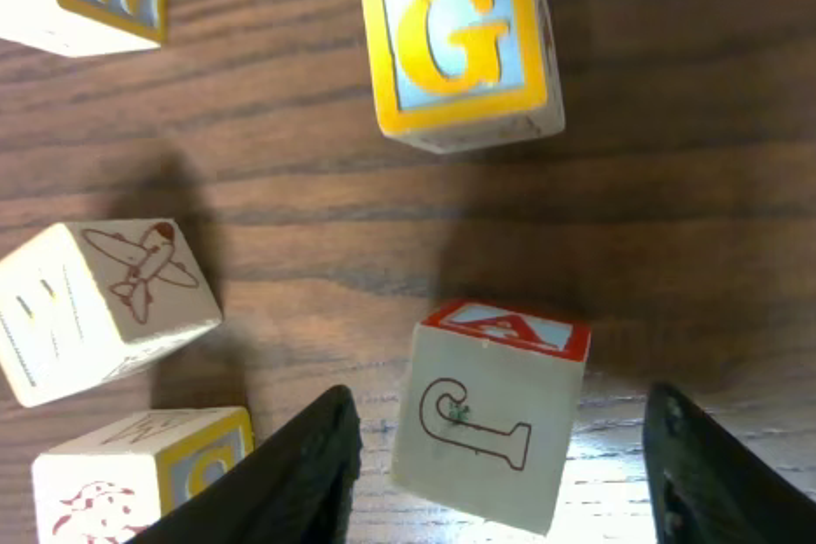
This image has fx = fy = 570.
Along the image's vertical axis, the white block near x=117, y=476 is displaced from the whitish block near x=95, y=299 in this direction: down.
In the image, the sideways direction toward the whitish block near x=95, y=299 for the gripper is left.
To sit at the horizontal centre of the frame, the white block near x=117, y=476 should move right.
